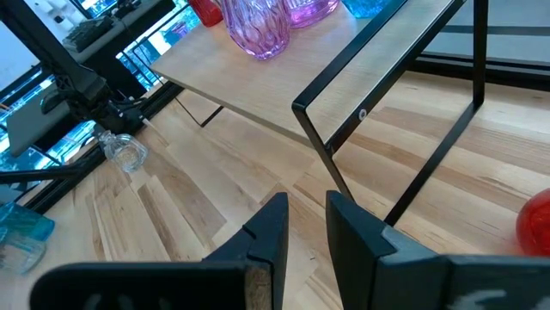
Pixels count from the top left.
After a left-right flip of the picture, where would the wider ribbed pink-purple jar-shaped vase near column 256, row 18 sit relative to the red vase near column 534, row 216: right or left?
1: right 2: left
1: right
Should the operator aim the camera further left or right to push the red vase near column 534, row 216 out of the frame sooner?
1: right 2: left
2: left
